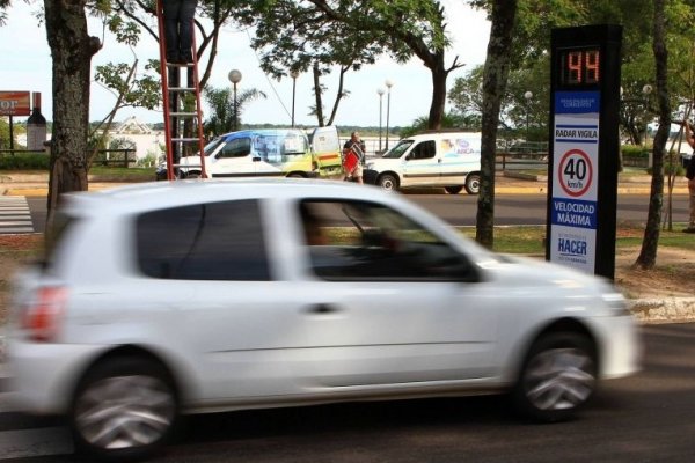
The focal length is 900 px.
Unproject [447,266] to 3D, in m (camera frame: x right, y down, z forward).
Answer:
(0.62, 0.22, 5.53)

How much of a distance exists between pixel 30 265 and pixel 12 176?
24664mm

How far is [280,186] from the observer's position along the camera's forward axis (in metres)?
5.44

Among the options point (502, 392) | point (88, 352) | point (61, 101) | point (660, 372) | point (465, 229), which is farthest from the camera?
point (465, 229)

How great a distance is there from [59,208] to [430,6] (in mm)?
21994

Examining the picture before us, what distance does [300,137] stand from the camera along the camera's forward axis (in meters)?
25.3

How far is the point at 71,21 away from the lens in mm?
10672

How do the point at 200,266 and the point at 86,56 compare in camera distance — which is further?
the point at 86,56

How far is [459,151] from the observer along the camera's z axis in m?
27.7

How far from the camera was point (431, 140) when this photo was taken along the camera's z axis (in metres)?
27.6

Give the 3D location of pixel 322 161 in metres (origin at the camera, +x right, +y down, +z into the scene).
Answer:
(-0.73, -2.06, 26.41)

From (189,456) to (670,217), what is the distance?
1425 centimetres

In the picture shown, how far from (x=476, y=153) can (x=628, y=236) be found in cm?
1165

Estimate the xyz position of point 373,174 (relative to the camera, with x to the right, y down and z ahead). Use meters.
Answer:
(0.78, -1.72, 26.83)

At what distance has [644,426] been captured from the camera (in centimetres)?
582

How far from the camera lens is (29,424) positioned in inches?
227

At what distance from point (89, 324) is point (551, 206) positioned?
618cm

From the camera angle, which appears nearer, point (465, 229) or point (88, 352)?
point (88, 352)

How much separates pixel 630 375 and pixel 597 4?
981 inches

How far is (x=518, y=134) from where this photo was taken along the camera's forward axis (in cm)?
6556

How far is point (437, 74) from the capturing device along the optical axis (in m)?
31.8

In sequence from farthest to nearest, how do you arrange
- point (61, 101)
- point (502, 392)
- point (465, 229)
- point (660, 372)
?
point (465, 229) → point (61, 101) → point (660, 372) → point (502, 392)

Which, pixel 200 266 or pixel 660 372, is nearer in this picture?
pixel 200 266
